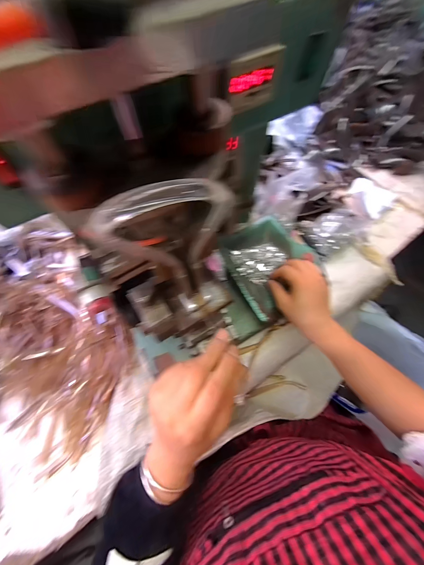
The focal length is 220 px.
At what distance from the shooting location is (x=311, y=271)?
1.230 feet

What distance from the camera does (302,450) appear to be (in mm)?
294

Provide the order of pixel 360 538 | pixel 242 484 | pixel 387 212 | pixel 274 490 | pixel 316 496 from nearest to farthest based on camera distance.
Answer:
pixel 360 538
pixel 316 496
pixel 274 490
pixel 242 484
pixel 387 212

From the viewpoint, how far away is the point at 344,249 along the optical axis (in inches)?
21.50

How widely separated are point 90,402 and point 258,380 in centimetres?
31.2

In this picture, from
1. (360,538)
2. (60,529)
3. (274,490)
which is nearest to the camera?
(360,538)

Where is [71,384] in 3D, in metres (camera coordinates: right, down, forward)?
(-0.255, 0.186, 0.408)

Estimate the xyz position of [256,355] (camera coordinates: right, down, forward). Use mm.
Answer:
(85, 142, 433)

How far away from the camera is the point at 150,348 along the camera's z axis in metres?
0.41

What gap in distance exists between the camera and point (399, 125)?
2.692 feet

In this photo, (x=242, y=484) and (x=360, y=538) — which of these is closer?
(x=360, y=538)

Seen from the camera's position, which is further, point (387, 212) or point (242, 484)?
point (387, 212)

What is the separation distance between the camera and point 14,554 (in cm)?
32.9

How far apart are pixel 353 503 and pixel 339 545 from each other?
36 mm

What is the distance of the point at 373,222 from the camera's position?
61.1cm

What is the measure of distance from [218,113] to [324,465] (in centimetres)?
35.4

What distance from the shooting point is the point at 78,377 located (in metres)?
0.41

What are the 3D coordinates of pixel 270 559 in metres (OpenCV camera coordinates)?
(0.049, 0.233, 0.188)

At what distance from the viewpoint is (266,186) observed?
563 mm

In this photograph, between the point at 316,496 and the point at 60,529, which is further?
the point at 60,529

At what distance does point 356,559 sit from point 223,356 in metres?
0.18

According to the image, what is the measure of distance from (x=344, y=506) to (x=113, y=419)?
334mm

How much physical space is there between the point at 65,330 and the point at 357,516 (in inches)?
19.88
